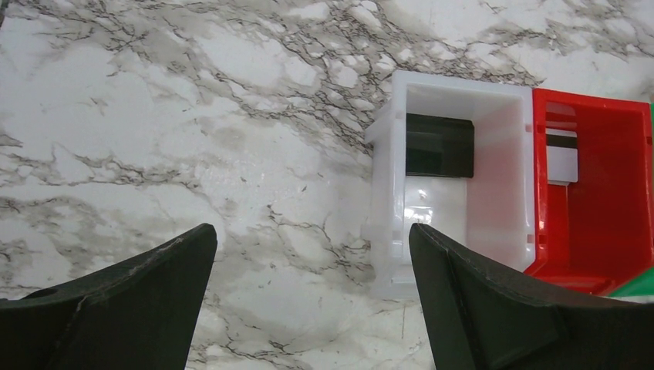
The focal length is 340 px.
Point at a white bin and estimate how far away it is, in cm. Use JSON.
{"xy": [477, 208], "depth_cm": 31.8}
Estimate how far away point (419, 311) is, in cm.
32.0
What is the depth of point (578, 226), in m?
0.34
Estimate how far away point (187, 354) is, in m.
0.12
